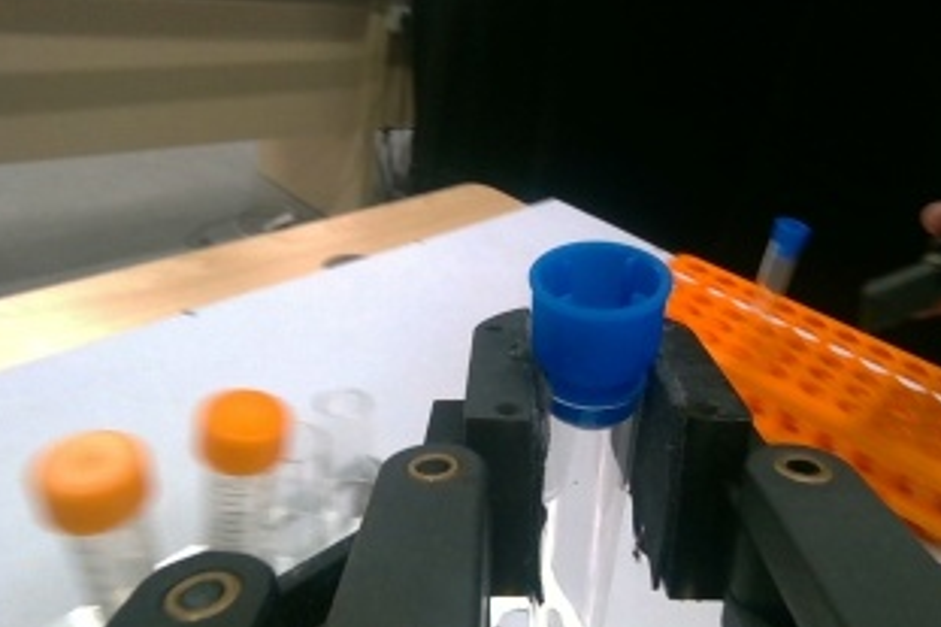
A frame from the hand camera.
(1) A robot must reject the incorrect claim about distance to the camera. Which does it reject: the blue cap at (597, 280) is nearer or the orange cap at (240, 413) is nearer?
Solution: the orange cap is nearer
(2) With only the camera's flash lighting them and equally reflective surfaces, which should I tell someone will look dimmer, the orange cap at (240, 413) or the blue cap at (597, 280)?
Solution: the orange cap
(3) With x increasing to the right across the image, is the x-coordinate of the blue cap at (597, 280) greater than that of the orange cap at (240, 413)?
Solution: yes
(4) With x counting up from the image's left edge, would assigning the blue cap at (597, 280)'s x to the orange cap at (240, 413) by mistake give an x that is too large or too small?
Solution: too large
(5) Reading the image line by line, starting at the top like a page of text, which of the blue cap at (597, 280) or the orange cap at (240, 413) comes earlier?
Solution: the blue cap
